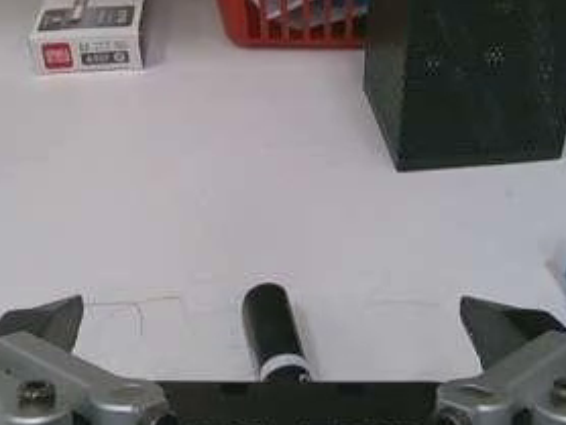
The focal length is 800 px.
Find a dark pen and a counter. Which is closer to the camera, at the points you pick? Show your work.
Dark pen: pixel (273, 340), depth: about 24.3 cm
Counter: pixel (102, 184), depth: about 33.7 cm
Depths: 24.3 < 33.7
Closer to the camera: dark pen
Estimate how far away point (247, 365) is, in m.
0.25
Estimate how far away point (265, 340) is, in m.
0.24
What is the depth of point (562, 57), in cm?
30.9
